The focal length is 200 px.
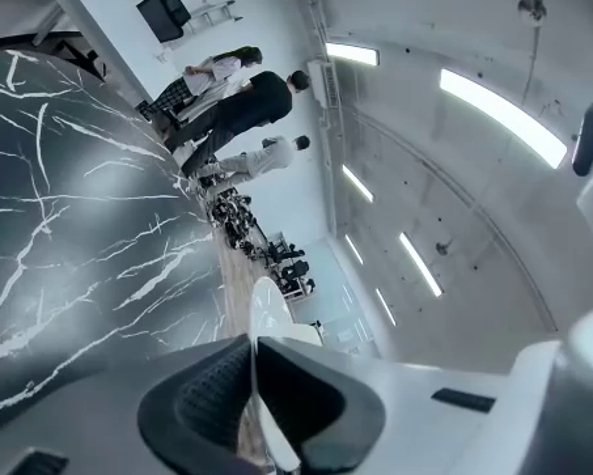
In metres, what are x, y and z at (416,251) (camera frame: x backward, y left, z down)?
(-3.432, -2.178, 0.244)

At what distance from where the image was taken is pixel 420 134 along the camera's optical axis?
9.067ft

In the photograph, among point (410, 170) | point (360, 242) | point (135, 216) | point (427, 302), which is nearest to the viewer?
point (135, 216)

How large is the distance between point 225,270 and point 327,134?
405.4 centimetres

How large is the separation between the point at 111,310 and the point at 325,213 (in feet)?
23.67

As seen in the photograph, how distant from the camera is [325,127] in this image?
4.53 m

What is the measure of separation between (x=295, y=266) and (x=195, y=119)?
4766 mm

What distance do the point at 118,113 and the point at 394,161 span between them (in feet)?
15.40

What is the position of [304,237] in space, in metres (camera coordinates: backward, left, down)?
(-7.783, -0.311, -0.002)

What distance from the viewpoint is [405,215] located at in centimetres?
457.6

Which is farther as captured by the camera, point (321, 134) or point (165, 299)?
point (321, 134)

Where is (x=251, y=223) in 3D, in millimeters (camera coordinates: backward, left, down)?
(-5230, 1193, -398)

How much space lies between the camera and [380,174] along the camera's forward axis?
4775mm

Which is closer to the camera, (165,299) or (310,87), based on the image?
(165,299)

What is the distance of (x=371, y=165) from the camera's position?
494.9cm

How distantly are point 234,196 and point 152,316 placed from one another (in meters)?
4.58

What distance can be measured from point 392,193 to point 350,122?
193.3 centimetres

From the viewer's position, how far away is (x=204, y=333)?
0.40m

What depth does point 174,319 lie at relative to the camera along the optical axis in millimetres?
316

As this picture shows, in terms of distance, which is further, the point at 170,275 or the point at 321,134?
the point at 321,134

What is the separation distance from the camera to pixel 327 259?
688.3 centimetres

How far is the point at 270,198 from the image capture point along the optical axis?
586.6 centimetres

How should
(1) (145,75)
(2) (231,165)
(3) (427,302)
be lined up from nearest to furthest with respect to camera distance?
(1) (145,75), (2) (231,165), (3) (427,302)
